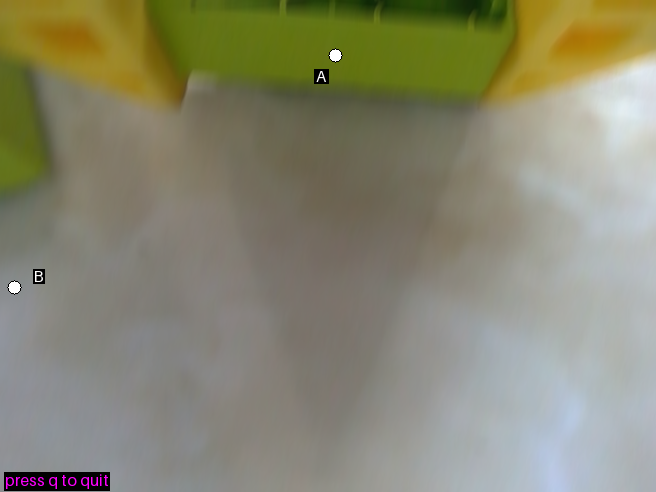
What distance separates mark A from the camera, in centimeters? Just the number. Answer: 7.5
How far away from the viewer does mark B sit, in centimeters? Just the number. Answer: 8.6
